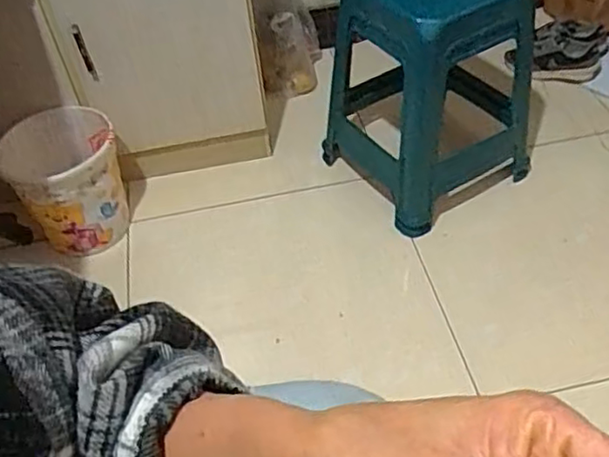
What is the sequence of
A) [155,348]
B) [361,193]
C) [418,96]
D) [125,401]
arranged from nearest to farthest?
[125,401], [155,348], [418,96], [361,193]

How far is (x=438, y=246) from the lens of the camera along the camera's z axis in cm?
139.3

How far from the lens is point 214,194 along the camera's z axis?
1554mm

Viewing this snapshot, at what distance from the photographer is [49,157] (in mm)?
1285

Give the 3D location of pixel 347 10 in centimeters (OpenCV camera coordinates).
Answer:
(8.3, -42.2, 124.4)

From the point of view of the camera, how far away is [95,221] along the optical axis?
137.7 centimetres

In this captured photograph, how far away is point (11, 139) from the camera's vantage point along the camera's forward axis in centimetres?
127.4

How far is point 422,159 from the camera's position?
1324mm

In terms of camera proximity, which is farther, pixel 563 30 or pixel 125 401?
pixel 563 30

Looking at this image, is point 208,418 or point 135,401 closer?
point 208,418

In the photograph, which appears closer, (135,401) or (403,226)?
(135,401)

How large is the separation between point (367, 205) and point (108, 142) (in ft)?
1.932

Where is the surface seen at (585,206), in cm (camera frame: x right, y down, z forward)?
(58.8, -4.7, 136.5)

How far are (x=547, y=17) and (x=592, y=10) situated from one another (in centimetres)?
16.5

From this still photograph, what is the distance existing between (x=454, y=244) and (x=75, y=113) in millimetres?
871

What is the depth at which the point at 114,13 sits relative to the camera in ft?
4.406

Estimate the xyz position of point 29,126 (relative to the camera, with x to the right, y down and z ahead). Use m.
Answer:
(-0.568, -0.211, 1.319)

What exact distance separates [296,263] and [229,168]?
0.324 meters

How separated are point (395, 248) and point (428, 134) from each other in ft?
0.867

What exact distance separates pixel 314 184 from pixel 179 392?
1.282 m

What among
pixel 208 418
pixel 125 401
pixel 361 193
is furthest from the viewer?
pixel 361 193

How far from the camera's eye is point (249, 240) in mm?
1511

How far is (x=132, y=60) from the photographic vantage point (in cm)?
144.9
